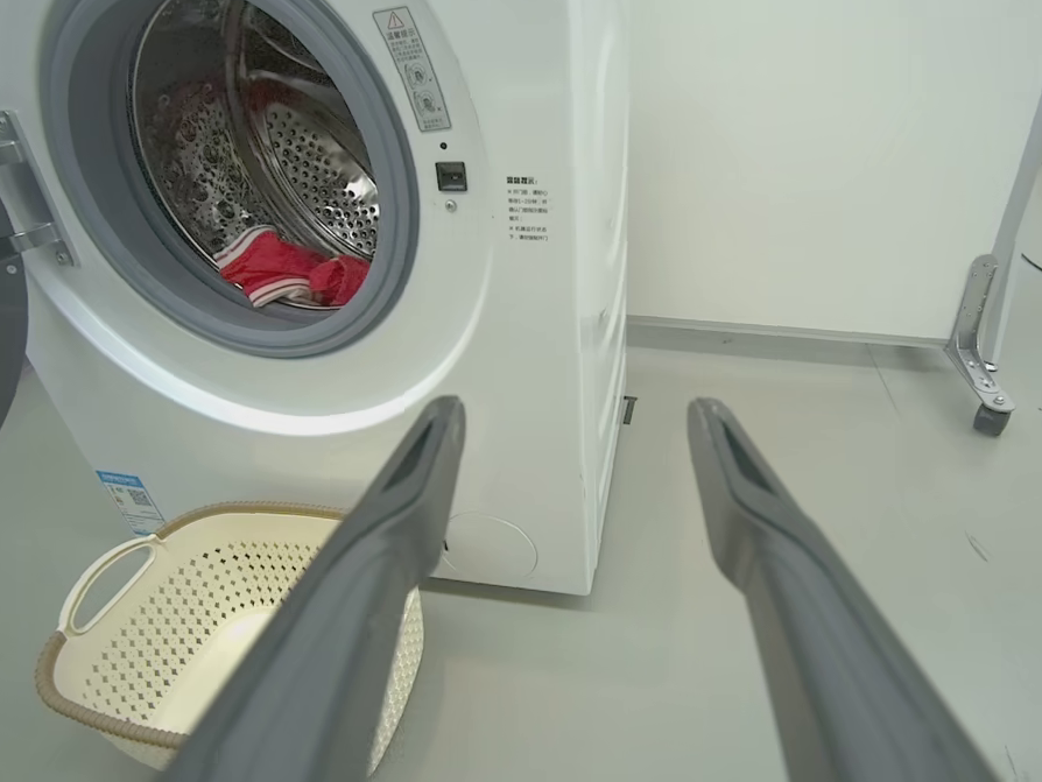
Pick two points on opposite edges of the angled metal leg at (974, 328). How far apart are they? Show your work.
Real size ≈ 25.5 cm
Endpoints: (968, 272), (986, 433)
Size in the image = √((986 − 968)² + (433 − 272)²) = 162 px
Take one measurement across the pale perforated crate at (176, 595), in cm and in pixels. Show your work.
Real size ≈ 22.4 cm
Endpoints: (86, 724), (242, 503)
Size in the image = √((242 − 86)² + (724 − 503)²) = 271 px
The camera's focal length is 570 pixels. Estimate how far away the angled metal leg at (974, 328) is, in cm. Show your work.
Depth = focal length × real size ÷ size in the image = 570 × 25.5 ÷ 162 = 89.7 cm
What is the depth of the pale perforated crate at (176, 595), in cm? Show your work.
Depth = focal length × real size ÷ size in the image = 570 × 22.4 ÷ 271 = 47.1 cm
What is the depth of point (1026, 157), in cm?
78.3
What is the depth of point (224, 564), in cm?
60.2
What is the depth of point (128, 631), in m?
0.512
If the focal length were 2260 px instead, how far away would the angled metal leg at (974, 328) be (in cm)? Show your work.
Depth = focal length × real size ÷ size in the image = 2260 × 25.5 ÷ 162 = 355.7 cm
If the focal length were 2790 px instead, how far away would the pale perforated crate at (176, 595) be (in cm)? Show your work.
Depth = focal length × real size ÷ size in the image = 2790 × 22.4 ÷ 271 = 230.6 cm
